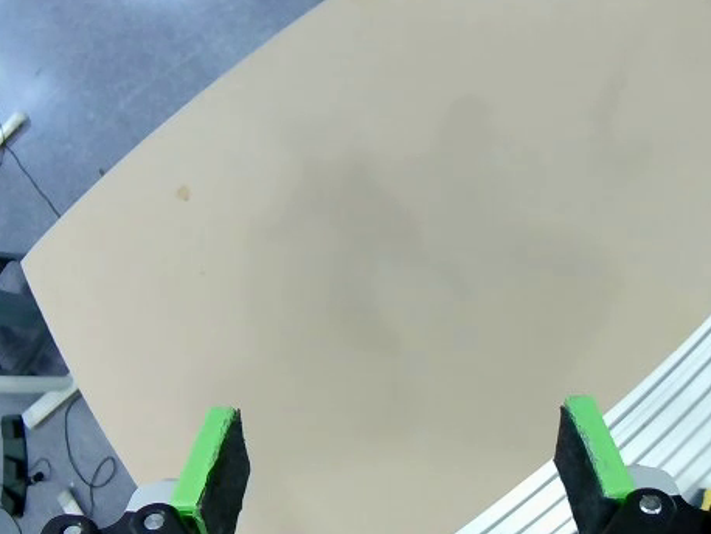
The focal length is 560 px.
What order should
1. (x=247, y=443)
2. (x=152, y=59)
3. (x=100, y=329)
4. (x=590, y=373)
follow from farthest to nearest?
(x=152, y=59) → (x=100, y=329) → (x=247, y=443) → (x=590, y=373)

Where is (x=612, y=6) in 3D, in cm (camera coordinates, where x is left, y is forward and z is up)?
(-32.2, 61.3, 33.3)

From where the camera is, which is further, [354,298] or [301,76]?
[301,76]

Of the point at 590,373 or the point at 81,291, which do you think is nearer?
the point at 590,373

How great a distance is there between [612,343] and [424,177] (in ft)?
0.896

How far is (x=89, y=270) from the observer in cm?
67.0

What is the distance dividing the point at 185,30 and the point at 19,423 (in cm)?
144.6

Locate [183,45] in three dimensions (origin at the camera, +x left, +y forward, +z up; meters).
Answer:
(0.592, 1.757, 0.744)

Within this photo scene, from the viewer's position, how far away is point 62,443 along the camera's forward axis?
5.263 feet

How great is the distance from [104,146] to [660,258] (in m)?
1.722

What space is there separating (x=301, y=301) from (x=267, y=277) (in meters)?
0.049

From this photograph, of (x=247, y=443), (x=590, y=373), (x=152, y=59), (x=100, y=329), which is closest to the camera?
(x=590, y=373)

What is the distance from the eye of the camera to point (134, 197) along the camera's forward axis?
0.676 m

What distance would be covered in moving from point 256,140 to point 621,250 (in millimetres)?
438

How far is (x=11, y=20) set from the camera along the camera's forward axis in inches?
77.20

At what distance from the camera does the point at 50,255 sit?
27.03 inches

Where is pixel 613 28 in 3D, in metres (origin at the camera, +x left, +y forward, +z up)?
(-0.317, 0.607, 0.298)

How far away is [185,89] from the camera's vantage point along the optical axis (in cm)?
172.4

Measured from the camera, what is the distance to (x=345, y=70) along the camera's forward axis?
0.656 m

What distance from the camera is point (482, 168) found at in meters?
0.605

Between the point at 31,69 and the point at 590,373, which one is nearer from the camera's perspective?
the point at 590,373

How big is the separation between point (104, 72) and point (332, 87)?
152.1 cm

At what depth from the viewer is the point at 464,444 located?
558 mm
